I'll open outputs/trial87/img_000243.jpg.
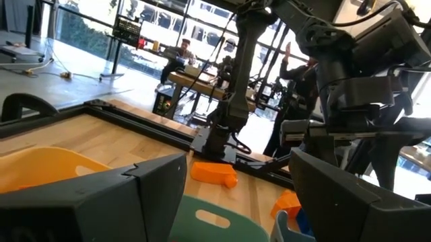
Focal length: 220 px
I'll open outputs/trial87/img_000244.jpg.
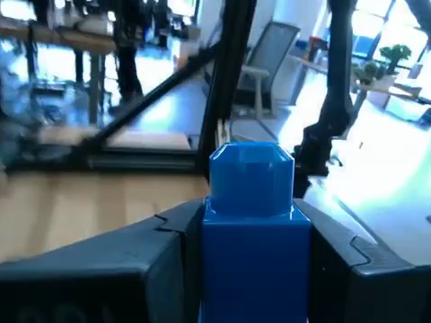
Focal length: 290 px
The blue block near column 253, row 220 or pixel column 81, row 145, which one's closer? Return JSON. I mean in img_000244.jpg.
{"value": "blue block near column 253, row 220"}
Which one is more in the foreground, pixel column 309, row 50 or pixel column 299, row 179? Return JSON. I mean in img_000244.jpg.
{"value": "pixel column 299, row 179"}
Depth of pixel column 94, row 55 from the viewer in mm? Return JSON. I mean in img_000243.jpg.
{"value_mm": 4083}
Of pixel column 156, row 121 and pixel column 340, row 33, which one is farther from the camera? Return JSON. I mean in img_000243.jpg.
{"value": "pixel column 156, row 121"}
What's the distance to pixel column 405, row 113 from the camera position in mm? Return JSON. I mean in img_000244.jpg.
{"value_mm": 4739}
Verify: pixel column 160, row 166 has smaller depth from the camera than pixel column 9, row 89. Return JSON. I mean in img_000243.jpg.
{"value": true}
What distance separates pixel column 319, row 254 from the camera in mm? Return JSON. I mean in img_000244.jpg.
{"value_mm": 66}
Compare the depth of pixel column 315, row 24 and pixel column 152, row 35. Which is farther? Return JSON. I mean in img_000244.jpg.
{"value": "pixel column 315, row 24"}
